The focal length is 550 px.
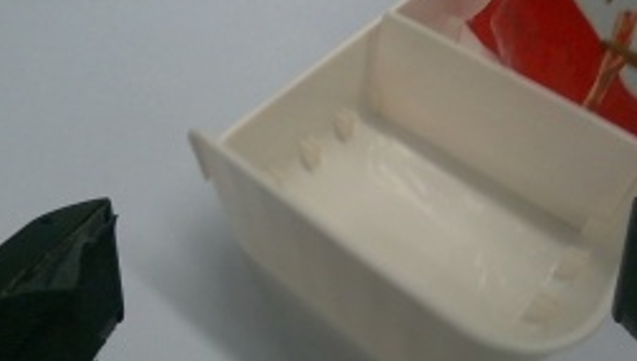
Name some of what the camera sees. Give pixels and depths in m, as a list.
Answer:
- white bin (443, 253): 0.243 m

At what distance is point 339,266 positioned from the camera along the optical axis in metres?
0.176

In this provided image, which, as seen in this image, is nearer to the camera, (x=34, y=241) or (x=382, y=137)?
(x=34, y=241)

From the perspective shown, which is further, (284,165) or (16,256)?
(284,165)

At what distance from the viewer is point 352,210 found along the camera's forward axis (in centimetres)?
25.7

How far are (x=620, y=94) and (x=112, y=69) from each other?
0.268m

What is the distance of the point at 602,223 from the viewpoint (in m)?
0.232

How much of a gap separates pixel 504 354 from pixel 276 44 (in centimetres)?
24.4

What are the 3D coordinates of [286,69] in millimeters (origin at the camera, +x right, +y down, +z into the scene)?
(-19, -66, 326)

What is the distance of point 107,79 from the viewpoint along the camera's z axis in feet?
1.057

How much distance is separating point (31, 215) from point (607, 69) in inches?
10.43

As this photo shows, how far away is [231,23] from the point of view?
0.352m

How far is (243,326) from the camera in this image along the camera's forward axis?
0.229m

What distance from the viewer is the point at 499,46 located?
304mm

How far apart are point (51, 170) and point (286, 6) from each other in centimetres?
18.0

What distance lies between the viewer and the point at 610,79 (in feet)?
0.712

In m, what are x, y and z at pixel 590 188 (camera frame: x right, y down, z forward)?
(0.112, 0.003, 0.226)

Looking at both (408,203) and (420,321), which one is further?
(408,203)
